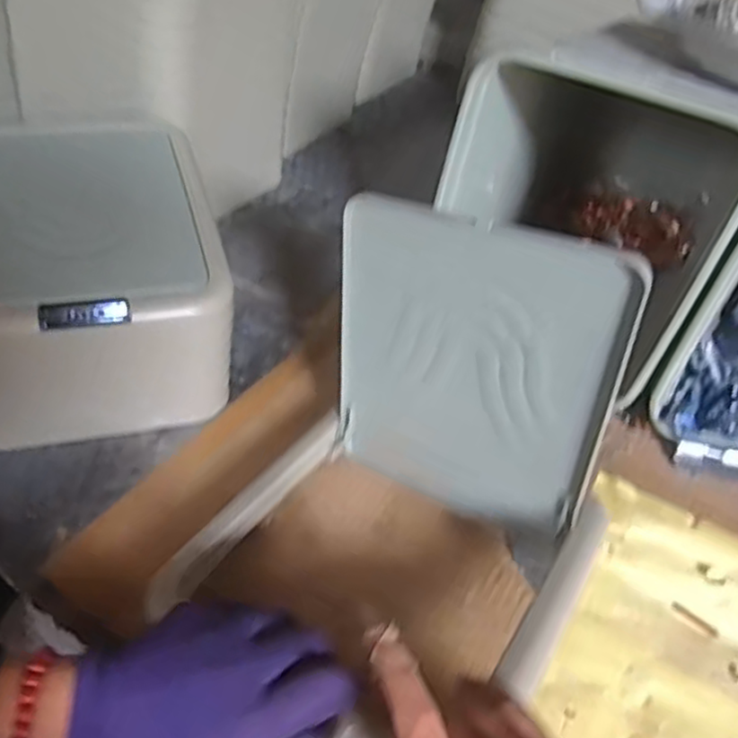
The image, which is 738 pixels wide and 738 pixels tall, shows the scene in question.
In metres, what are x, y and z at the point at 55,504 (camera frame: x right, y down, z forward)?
(-0.229, 0.099, 0.481)

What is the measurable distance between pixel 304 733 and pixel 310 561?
0.526ft

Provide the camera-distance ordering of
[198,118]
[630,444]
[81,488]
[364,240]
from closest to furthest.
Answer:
[364,240]
[81,488]
[630,444]
[198,118]

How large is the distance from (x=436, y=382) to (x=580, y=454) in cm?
9.9

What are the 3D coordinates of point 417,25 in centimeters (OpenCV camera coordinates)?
(6.6, -51.5, 108.9)

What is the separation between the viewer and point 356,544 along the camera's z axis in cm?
49.2

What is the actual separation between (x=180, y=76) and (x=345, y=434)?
1.213ft

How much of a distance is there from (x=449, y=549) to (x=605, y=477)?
152mm

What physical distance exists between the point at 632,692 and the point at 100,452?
0.40 meters

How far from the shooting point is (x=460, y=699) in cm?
33.2

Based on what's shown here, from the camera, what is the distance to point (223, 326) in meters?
0.50

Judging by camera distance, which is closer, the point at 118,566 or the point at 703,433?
the point at 118,566

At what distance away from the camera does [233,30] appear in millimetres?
659

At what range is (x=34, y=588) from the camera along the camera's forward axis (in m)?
0.43

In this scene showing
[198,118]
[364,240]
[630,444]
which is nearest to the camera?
[364,240]

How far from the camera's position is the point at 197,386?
533mm

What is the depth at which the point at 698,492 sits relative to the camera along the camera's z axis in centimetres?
58.2

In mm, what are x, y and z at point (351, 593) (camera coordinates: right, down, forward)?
(-13, 151, 464)

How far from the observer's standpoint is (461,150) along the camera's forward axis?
0.59m

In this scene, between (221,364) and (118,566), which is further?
(221,364)

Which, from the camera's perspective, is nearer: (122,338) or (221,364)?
(122,338)

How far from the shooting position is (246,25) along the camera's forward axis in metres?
0.67
